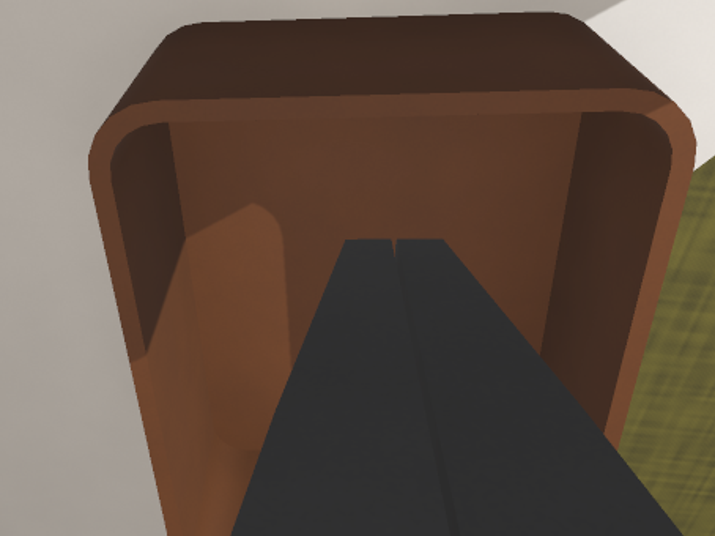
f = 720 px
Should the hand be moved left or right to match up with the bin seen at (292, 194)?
Left
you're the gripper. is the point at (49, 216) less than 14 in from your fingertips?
Yep
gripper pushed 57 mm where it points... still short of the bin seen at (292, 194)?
Yep
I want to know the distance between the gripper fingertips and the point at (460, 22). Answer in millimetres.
95 mm
